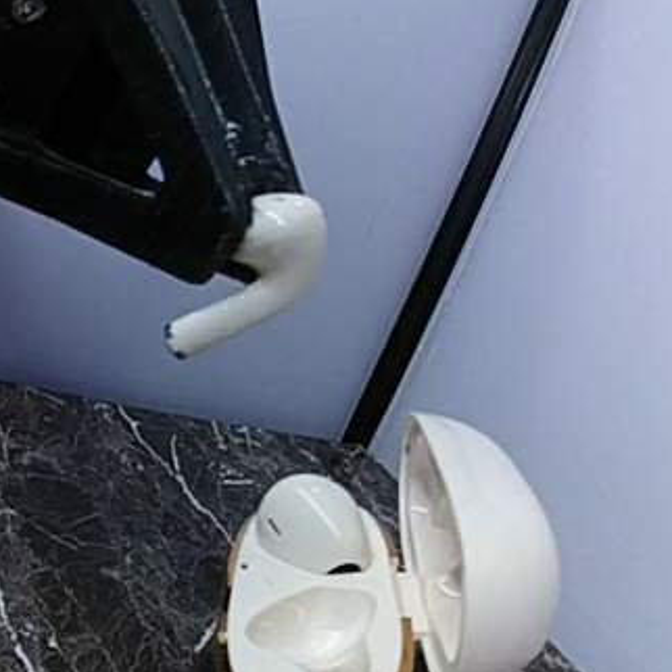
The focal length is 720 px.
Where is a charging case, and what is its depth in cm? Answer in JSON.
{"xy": [324, 622], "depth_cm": 7.8}
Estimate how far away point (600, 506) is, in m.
0.673
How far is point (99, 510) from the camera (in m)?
0.564
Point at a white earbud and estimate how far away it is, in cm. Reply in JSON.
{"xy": [307, 522], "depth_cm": 9.2}
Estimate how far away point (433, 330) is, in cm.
95.3
